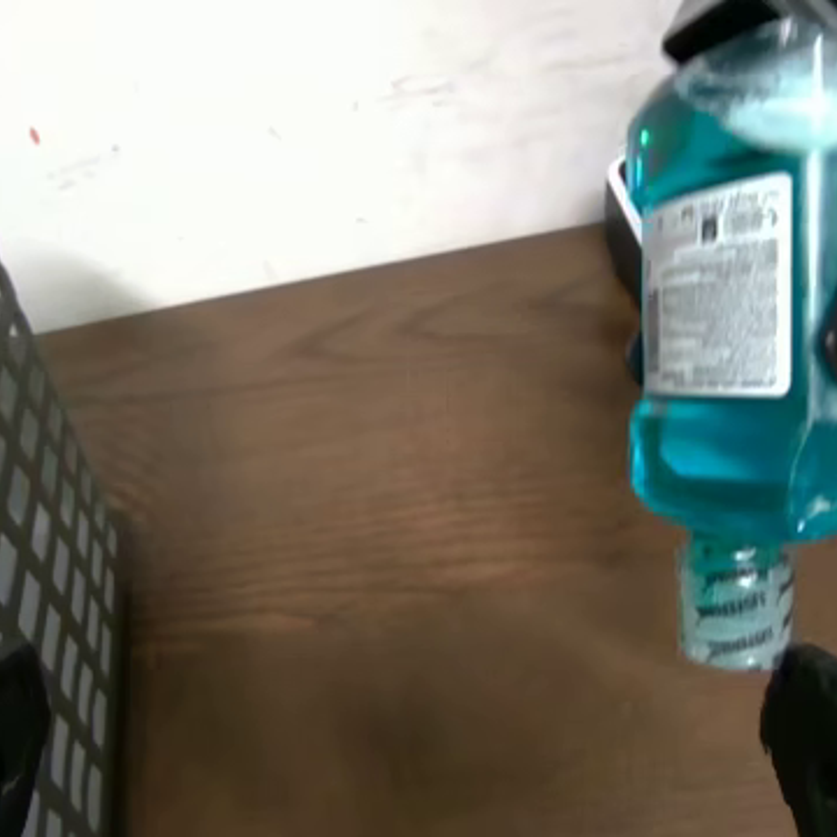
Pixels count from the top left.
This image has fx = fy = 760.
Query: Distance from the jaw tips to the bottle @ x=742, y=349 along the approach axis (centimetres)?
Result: around 12.4 cm
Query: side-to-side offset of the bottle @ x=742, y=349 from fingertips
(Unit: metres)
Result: 0.095 m right
